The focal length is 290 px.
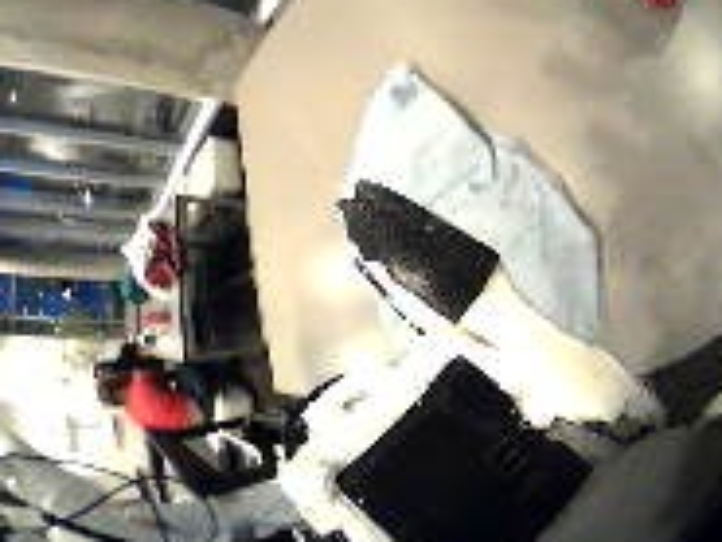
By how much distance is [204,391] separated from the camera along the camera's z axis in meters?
1.887

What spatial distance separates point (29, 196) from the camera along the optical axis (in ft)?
8.398

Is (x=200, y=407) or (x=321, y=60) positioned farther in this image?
(x=200, y=407)

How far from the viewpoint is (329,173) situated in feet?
1.756

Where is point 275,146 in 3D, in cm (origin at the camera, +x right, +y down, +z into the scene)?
(-20.6, -30.8, 67.1)

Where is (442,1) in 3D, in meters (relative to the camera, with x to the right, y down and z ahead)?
(0.154, -0.382, 0.331)

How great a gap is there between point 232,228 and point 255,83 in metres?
1.602

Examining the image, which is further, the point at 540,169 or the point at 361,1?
the point at 361,1

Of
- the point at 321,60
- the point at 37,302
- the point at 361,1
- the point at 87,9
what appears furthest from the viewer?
the point at 37,302

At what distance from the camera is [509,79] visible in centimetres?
30.5

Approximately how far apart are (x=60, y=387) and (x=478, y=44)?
271.88 inches

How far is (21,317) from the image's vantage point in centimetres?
350.9

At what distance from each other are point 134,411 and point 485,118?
7.316 feet

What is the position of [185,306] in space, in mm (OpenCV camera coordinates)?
(-870, 221, 1364)

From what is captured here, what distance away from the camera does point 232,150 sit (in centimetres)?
197.6

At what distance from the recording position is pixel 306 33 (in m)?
0.557

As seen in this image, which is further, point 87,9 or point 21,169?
point 21,169

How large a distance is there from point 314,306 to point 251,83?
2.364 feet

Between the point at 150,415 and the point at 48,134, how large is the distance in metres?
2.939

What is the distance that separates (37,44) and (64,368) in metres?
5.921

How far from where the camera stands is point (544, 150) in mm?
296

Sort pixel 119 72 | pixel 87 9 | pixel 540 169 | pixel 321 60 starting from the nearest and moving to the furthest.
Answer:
pixel 540 169
pixel 321 60
pixel 87 9
pixel 119 72

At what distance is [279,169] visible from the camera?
2.166ft
